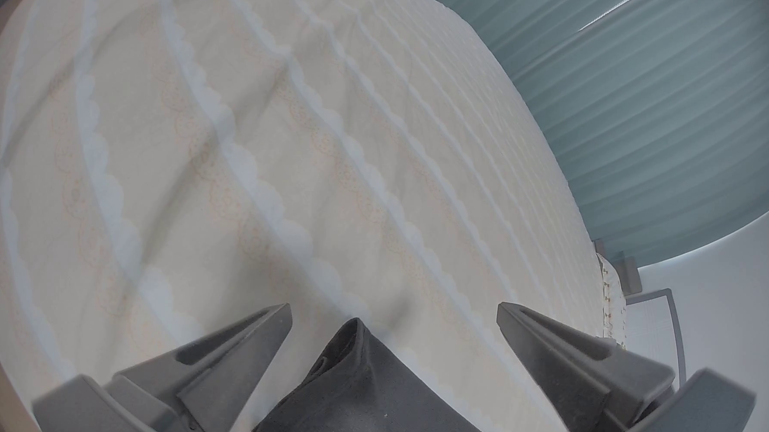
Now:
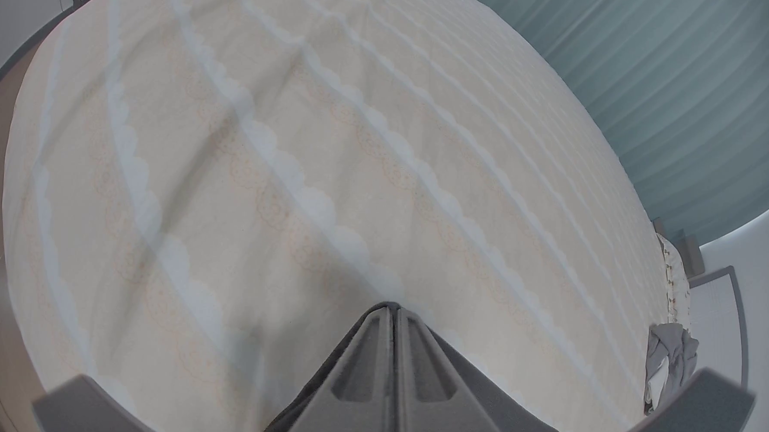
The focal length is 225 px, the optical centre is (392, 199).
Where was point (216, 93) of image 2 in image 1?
[194, 106]
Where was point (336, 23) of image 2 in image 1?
[323, 33]
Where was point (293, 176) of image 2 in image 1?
[273, 208]
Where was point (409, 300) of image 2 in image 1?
[374, 324]
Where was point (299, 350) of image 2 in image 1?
[281, 371]
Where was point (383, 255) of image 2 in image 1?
[353, 285]
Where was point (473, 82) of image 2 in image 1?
[445, 110]
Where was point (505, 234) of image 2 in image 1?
[458, 262]
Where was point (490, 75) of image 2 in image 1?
[462, 102]
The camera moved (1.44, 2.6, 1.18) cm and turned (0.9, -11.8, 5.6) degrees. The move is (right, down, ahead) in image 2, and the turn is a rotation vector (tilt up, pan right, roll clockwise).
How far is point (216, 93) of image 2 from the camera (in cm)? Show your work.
In image 1: (194, 106)
Lens distortion: too large to triangulate
Estimated depth ~ 11.9 cm
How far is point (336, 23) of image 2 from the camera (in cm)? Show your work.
In image 1: (323, 33)
Lens distortion: too large to triangulate
Estimated depth ~ 20.9 cm
